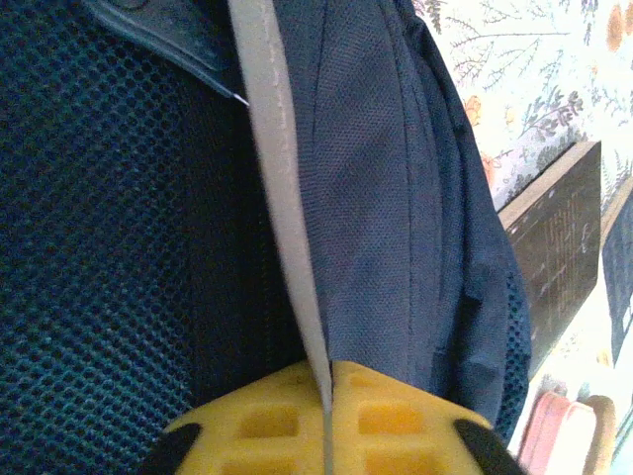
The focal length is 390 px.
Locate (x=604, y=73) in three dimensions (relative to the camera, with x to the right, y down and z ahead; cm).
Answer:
(25.4, -14.6, 34.0)

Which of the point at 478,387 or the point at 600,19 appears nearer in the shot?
the point at 478,387

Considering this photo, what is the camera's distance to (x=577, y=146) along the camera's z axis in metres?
0.312

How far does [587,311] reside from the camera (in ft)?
1.323

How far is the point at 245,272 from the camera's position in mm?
103

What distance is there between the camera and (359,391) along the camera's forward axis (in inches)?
2.89

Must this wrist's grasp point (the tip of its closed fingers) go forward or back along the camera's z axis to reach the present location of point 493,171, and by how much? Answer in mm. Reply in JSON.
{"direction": "forward", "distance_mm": 153}

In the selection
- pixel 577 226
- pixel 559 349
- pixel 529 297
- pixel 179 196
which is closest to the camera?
pixel 179 196

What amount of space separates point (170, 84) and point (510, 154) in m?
0.233

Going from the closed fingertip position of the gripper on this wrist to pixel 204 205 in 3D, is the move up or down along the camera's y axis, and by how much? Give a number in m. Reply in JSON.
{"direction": "up", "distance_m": 0.043}

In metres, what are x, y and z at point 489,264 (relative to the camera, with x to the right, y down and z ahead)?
(0.070, 0.011, 0.159)

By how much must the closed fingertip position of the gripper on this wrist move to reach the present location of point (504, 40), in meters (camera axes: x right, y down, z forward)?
(0.112, -0.156, 0.141)

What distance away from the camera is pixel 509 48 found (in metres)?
0.239

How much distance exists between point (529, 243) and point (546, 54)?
0.135m

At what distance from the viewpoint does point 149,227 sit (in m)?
0.095

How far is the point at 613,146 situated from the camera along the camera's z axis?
15.04 inches

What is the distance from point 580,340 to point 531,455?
13.9 cm

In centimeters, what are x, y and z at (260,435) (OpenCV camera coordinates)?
(-1.1, 3.6, 7.0)

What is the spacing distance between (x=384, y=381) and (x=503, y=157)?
8.76 inches

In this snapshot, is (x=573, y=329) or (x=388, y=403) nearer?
(x=388, y=403)

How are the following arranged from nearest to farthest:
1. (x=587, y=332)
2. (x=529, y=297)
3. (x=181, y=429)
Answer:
1. (x=181, y=429)
2. (x=529, y=297)
3. (x=587, y=332)

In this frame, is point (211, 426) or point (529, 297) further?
point (529, 297)

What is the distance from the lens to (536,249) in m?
0.267

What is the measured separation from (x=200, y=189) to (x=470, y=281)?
4.47 inches

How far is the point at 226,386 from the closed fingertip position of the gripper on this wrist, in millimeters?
26

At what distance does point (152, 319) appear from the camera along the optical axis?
0.094 metres

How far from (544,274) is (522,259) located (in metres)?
0.042
